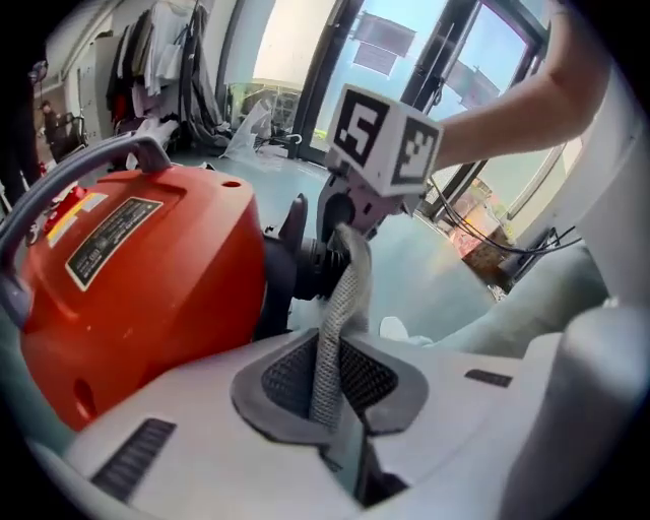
Q: I'm checking: the spot at (x=215, y=141) further than 2000 mm from the camera? Yes or no?
A: no
Q: Find the distance between the spot at (x=237, y=161) and the camera. Report lengths in mm. Number only.
A: 1023
Q: Tell me the distance between the camera and the spot at (x=297, y=184). Report lengths in mm. Number only.
A: 1046
Q: Length of the straight line joining the spot at (x=432, y=330) and the spot at (x=446, y=318) in mm? Number only.
A: 162
Q: Going by depth from the camera, is the spot at (x=375, y=290) the nearer one relative to the spot at (x=388, y=229)? Yes or no?
A: yes
Q: How far away from the viewer does the spot at (x=432, y=330) sit in mm? Number only.
A: 546
